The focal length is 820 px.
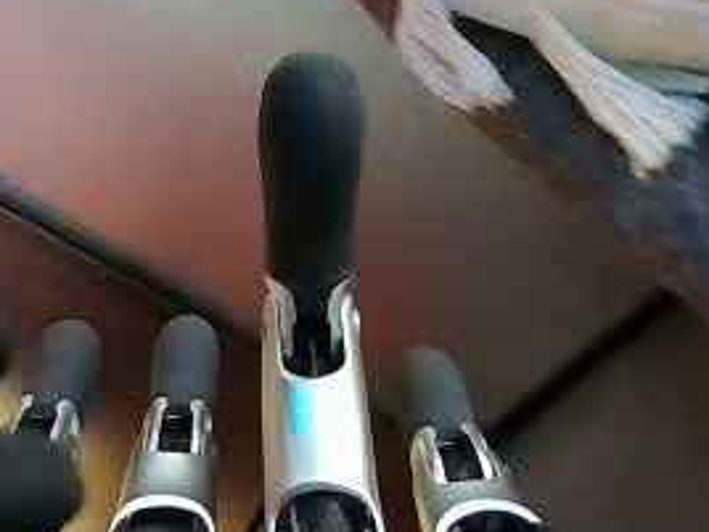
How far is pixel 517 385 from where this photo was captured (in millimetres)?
1058

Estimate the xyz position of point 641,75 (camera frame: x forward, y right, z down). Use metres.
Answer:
(0.277, 0.089, -0.062)

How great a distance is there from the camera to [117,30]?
2.410ft

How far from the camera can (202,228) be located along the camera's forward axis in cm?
86.9

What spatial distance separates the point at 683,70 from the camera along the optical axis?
27.3 centimetres

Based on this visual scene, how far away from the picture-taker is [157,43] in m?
0.745

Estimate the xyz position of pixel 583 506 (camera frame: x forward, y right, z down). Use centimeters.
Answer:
(100.0, 23.8, 25.4)

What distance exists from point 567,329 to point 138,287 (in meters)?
0.489

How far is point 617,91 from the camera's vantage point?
0.914 feet

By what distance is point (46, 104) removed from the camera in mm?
770

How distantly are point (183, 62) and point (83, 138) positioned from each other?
0.135 m

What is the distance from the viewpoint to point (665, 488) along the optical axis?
0.906 metres

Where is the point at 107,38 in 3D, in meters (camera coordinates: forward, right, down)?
(0.737, -0.235, -0.218)

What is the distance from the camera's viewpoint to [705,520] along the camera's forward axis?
2.807 feet
